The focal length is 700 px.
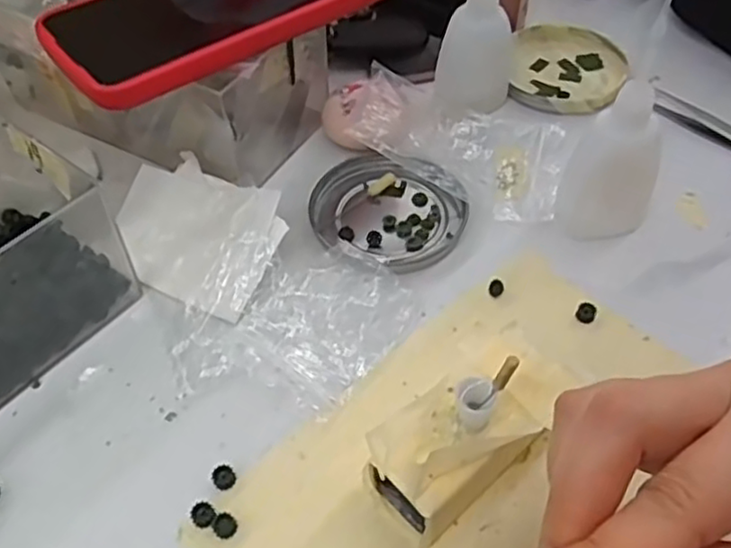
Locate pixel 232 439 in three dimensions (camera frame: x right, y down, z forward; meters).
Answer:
(-0.055, 0.068, 0.290)

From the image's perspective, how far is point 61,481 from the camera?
0.920 feet

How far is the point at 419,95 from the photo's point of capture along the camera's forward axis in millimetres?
400

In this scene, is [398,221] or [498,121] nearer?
[398,221]

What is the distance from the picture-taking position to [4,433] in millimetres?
294

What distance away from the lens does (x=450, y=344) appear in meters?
0.315

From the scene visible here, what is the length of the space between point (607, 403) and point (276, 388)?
0.517 feet

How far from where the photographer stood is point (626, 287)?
33.2 cm

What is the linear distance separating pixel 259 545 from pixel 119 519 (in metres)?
0.056

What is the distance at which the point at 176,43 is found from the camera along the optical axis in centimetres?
61.8

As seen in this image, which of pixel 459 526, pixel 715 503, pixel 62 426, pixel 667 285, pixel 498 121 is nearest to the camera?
pixel 715 503

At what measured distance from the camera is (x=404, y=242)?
35.4 centimetres

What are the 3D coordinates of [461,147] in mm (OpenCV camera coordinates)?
(53, -70, 385)

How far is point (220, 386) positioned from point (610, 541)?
0.599 feet

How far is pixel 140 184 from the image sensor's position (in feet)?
1.166

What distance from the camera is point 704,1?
428 mm

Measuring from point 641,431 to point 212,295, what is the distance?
203 mm

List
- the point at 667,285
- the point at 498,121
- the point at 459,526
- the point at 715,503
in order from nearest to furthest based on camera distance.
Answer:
the point at 715,503 → the point at 459,526 → the point at 667,285 → the point at 498,121

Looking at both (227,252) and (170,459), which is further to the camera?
(227,252)

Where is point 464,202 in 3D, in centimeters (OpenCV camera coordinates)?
(5.0, -3.7, 35.6)

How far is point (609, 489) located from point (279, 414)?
0.155 metres

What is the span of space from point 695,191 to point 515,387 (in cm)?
18.3

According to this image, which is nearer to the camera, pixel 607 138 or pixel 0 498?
pixel 0 498
